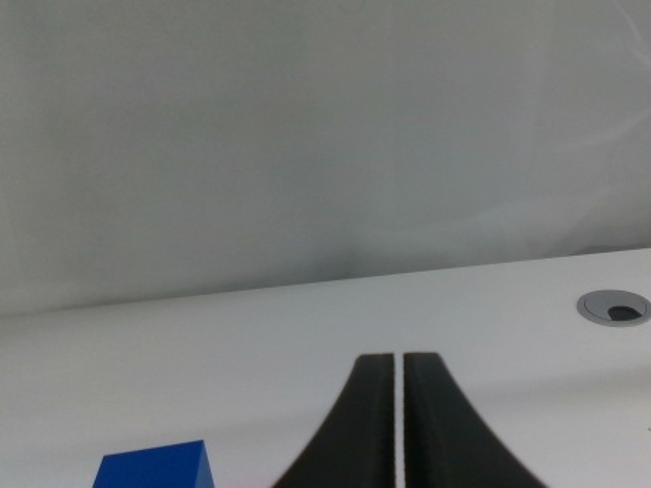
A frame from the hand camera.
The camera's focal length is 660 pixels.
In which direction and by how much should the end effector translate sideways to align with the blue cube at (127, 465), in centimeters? About 13.0 centimeters to the left, I think.
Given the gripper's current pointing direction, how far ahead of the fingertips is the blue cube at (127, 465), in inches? Still 6.4 inches.
